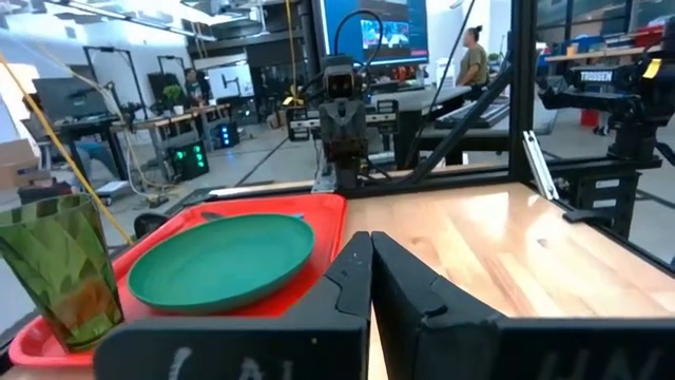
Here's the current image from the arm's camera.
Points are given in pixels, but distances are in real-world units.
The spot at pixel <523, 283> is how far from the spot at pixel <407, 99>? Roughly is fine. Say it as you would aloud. seventy-nine centimetres
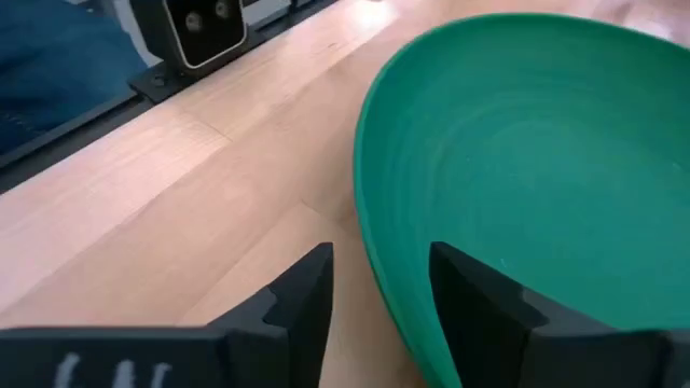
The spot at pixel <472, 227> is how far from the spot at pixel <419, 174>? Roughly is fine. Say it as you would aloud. three centimetres
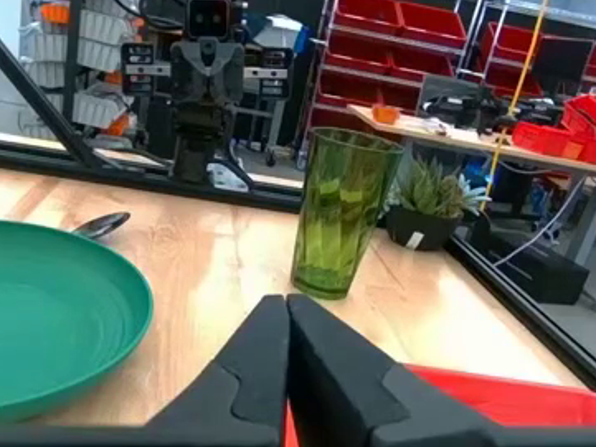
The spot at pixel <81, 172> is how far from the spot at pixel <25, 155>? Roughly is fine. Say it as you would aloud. nine centimetres
